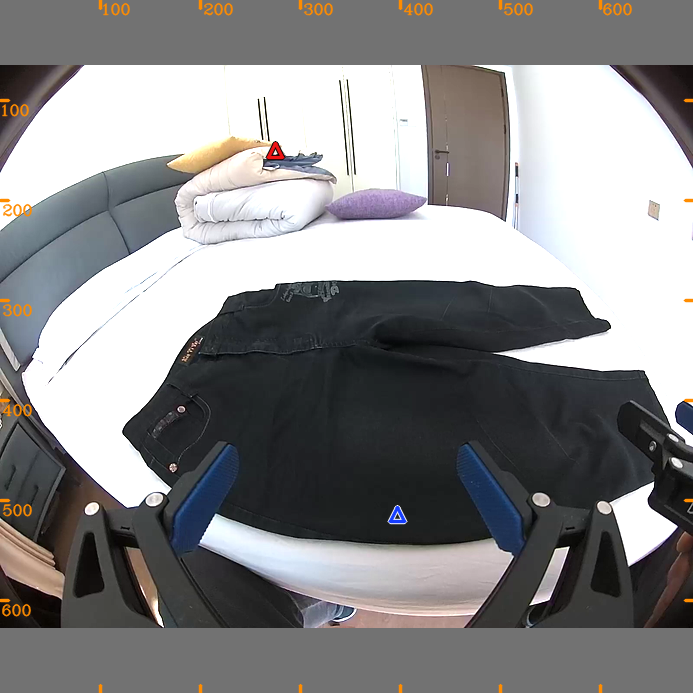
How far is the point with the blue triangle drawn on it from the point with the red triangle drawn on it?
I'd say 48.1 inches.
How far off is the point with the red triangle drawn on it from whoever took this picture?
The camera is 31.5 inches from the point with the red triangle drawn on it.
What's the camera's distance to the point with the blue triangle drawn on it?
Maybe 7.4 inches.
